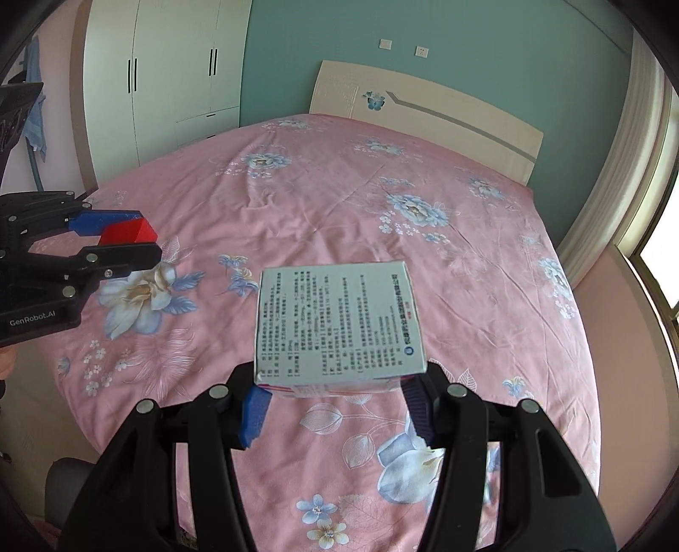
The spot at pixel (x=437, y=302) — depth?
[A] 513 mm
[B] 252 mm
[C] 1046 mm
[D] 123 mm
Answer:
A
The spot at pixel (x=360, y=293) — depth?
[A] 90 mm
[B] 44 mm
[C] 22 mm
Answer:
A
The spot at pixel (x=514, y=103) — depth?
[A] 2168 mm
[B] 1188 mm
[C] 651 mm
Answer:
B
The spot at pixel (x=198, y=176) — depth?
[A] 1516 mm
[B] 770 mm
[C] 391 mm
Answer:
B
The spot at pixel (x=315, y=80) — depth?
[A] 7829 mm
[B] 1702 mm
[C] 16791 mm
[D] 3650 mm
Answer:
B
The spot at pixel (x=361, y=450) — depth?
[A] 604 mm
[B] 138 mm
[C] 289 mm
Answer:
C
